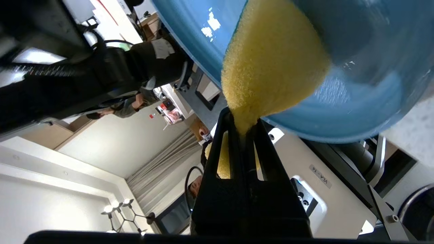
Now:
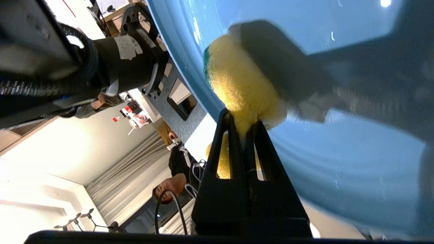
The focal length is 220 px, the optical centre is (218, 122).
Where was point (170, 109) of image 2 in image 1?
[198, 101]
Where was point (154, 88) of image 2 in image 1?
[184, 83]
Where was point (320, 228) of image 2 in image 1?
[326, 200]
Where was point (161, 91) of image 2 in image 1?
[190, 85]
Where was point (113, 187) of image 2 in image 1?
[150, 180]
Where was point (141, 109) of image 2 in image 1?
[174, 106]
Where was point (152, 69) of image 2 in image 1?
[182, 67]
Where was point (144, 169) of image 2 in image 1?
[178, 165]
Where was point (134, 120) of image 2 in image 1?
[168, 116]
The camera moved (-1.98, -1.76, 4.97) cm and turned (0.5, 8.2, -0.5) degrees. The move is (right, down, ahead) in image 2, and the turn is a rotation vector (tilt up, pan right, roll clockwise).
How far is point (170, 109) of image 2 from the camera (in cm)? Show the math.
Same point in image 1: (198, 101)
Lens distortion: small
Corrected for the turn = (198, 101) rotated by (-0.5, -8.2, 0.5) degrees = (166, 102)
Shift in y = 102 - 109 = -7 px, too small to triangulate
Depth by eye ~ 38.6 cm
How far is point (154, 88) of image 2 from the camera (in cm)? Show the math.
Same point in image 1: (184, 83)
Lens distortion: small
Corrected for the turn = (184, 83) rotated by (-0.5, -8.2, 0.5) degrees = (151, 83)
Shift in y = 83 - 88 = -5 px, too small to triangulate
Depth by eye ~ 38.4 cm
